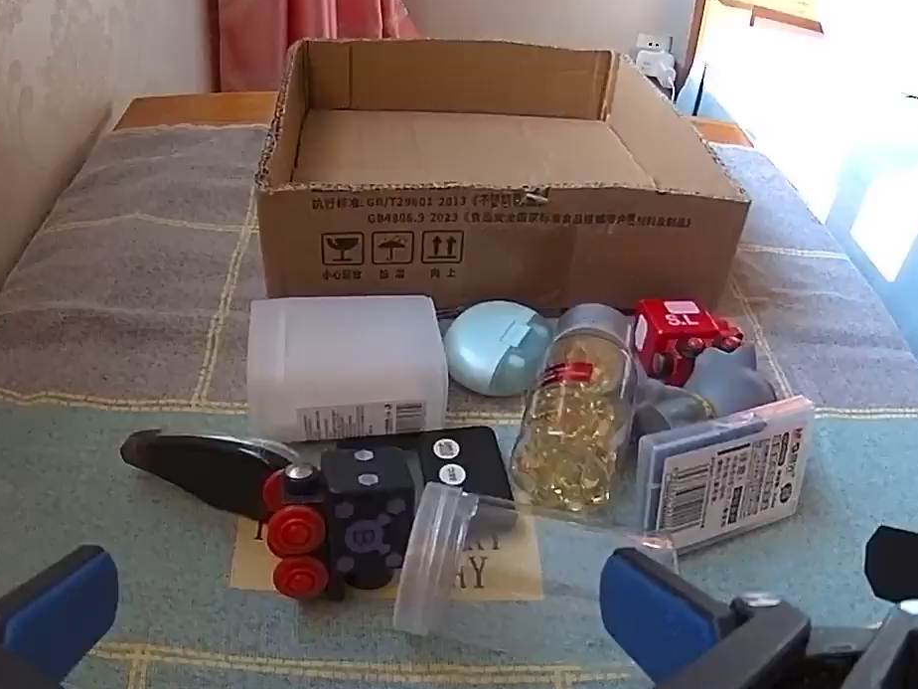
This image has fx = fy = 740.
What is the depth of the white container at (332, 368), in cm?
30.1
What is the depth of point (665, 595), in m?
0.11
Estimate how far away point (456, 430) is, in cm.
31.7
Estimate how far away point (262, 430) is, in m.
0.31
